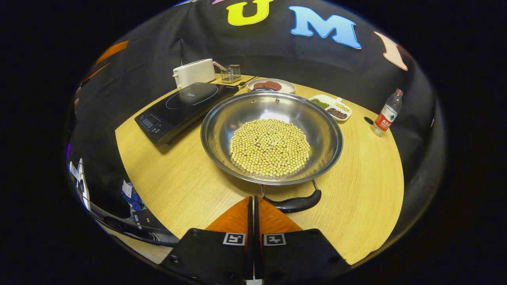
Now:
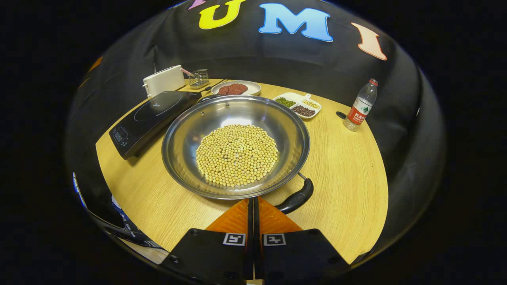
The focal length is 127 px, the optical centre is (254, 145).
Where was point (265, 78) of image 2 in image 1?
[297, 79]
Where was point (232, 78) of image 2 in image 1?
[264, 76]
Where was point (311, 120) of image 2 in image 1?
[344, 122]
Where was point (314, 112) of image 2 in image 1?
[346, 115]
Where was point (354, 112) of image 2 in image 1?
[382, 118]
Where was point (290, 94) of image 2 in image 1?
[322, 96]
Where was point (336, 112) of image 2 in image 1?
[364, 117]
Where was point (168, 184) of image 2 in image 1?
[208, 175]
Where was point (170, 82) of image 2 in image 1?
[201, 74]
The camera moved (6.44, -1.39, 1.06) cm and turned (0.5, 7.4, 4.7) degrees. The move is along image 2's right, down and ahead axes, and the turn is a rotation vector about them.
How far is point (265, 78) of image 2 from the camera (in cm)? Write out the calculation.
In image 1: (297, 79)
Lens distortion: too large to triangulate
Estimated depth ≈ 59.9 cm
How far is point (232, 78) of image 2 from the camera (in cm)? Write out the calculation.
In image 1: (264, 76)
Lens distortion: too large to triangulate
Estimated depth ≈ 66.0 cm
